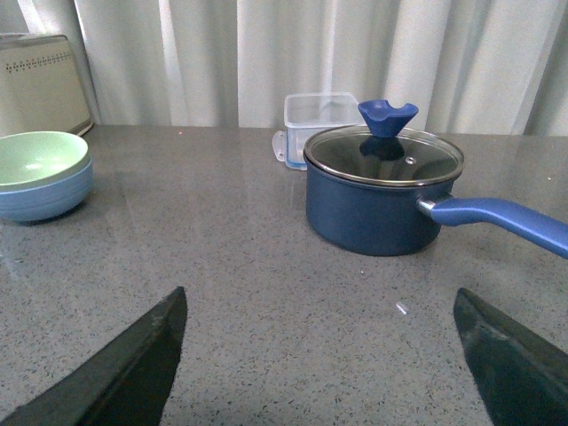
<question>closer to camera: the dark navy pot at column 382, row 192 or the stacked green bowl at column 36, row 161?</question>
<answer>The dark navy pot</answer>
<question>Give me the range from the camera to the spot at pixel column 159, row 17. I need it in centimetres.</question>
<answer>Roughly 67.2 centimetres</answer>
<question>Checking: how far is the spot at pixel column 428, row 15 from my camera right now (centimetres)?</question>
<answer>Roughly 61.7 centimetres</answer>
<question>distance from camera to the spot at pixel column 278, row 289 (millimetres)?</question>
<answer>Roughly 332 millimetres</answer>
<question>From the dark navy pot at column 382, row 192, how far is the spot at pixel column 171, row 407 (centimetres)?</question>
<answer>Roughly 24.4 centimetres</answer>
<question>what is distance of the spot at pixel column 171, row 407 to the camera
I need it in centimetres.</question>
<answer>Roughly 23.5 centimetres</answer>
